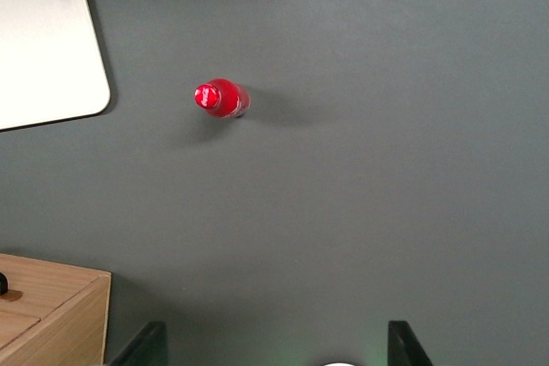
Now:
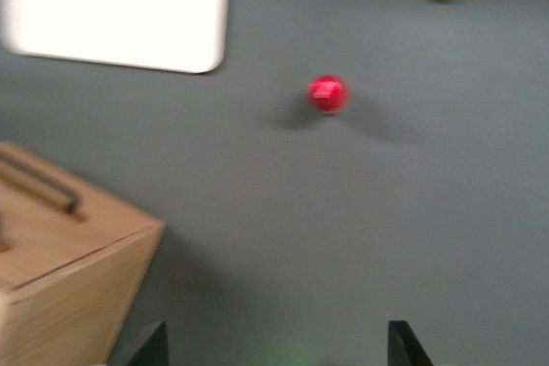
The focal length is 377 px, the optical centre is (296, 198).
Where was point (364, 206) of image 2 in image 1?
[300, 196]
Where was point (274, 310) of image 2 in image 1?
[248, 324]
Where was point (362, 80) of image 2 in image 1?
[258, 73]
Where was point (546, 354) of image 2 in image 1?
[519, 284]
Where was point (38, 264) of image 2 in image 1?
out of view
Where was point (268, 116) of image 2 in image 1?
[178, 136]
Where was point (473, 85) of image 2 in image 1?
[367, 46]
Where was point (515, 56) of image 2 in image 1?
[398, 6]
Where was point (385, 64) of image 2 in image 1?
[275, 51]
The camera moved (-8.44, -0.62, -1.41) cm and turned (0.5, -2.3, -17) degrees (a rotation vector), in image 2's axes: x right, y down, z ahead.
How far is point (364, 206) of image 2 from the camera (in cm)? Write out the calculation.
In image 1: (300, 196)
Lens distortion: small
With the camera's turn undone = (300, 196) rotated by (-0.5, 2.3, 17) degrees = (315, 203)
Shift in x = 315 - 364 = -49 px
Pixels from centre = 315 - 296 = 19 px
Depth = (focal length · move right - pixels from centre · move ahead) / shift = (377 · (-8.44) - 19 · (-1.41)) / (-49) = (-3181.88 - (-26.79)) / (-49) = -3155.09 / (-49) = 64.4 cm
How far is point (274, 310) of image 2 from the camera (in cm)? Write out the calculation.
In image 1: (248, 324)
Lens distortion: small
With the camera's turn undone = (248, 324) rotated by (-0.5, 2.3, 17) degrees = (228, 310)
Shift in x = 228 - 274 = -46 px
Pixels from centre = 228 - 296 = -68 px
Depth = (focal length · move right - pixels from centre · move ahead) / shift = (377 · (-8.44) - (-68) · (-1.41)) / (-46) = (-3181.88 - 95.88) / (-46) = -3277.76 / (-46) = 71.3 cm
